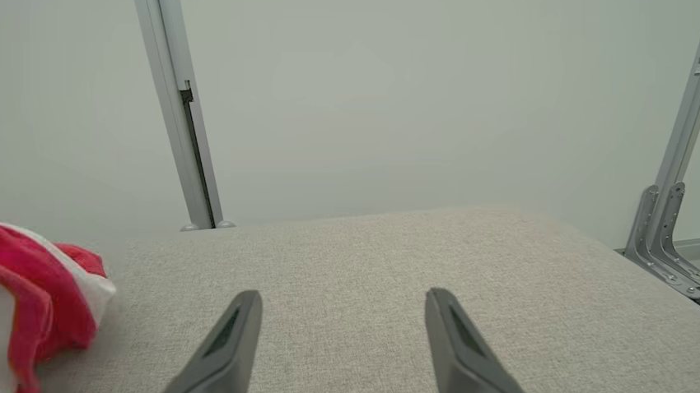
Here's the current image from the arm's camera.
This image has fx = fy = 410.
distance the surface at (161, 191) and the surface at (20, 390) -> 64.4 centimeters.
distance the surface at (640, 372) and the surface at (142, 241) -> 47.1 centimeters.
distance the surface at (79, 174) and the surface at (321, 172) -> 45.7 centimeters.
Which of the surface at (79, 174) and the surface at (142, 241) is at the front, depth-wise? -> The surface at (142, 241).
